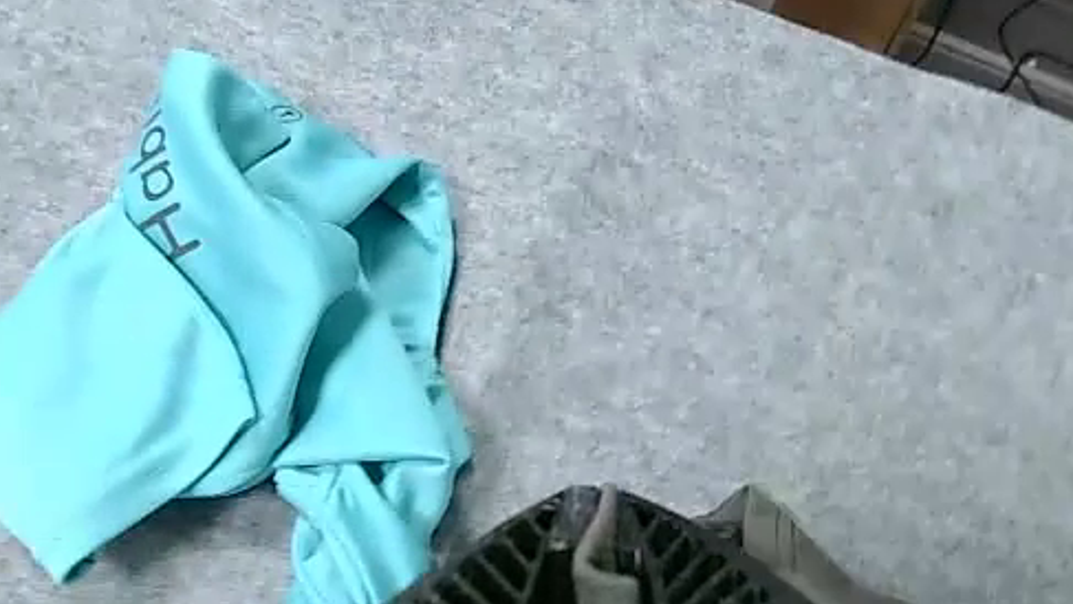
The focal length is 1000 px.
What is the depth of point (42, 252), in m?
0.395
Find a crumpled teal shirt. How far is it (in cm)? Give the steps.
Position in the image: (208, 364)
Opposite edges: (35, 268), (458, 478)
Span in the image = sqrt((458 - 35)^2 + (478 - 268)^2) = 472 px
Actual span: about 17.2 cm
Distance = focal length * actual span / span in the image = 1000 * 17.2 / 472 = 36.4 cm
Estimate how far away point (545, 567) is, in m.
0.118
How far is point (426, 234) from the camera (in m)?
0.404
